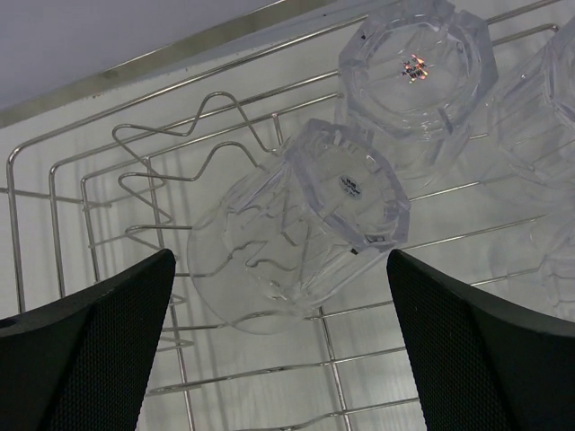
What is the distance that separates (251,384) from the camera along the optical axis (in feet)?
0.854

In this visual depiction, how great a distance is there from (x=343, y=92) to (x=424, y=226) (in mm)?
128

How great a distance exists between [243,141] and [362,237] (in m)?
0.175

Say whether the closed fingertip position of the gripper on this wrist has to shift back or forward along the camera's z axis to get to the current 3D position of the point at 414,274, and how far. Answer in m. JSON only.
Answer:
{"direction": "back", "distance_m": 0.027}

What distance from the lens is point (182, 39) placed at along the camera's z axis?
28.5 cm

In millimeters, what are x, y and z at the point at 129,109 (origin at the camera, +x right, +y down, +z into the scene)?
(-143, -97, 317)

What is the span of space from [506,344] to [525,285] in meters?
0.192

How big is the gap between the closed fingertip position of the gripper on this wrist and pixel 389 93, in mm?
91

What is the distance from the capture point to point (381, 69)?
16.1 centimetres

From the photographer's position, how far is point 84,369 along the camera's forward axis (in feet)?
0.273

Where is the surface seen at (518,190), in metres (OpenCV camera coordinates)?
(0.156, -0.018, 0.236)

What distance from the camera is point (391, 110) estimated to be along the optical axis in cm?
16.1

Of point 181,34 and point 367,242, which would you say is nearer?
point 367,242

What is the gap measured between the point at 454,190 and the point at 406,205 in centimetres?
11.6

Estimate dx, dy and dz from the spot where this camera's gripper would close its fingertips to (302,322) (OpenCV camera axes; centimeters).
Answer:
(1.4, 5.9, 10.8)

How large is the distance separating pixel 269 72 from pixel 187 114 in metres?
0.079

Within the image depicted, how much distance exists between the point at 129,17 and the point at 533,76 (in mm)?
269

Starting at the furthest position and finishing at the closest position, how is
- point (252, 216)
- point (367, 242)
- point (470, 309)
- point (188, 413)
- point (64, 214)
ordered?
1. point (64, 214)
2. point (188, 413)
3. point (252, 216)
4. point (367, 242)
5. point (470, 309)

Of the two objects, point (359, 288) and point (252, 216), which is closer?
point (252, 216)

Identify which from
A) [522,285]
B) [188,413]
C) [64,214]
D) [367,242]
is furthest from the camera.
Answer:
[64,214]

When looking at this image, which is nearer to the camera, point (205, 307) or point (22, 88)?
point (205, 307)

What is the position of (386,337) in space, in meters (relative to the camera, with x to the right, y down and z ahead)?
(0.068, 0.083, 0.243)

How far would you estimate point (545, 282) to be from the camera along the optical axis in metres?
0.226

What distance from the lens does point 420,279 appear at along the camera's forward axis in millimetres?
118

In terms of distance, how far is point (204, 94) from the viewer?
11.89 inches

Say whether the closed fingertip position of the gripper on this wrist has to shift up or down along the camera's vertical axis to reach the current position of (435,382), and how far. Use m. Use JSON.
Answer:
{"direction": "down", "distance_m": 0.032}

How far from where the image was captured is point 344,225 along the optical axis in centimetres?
14.1
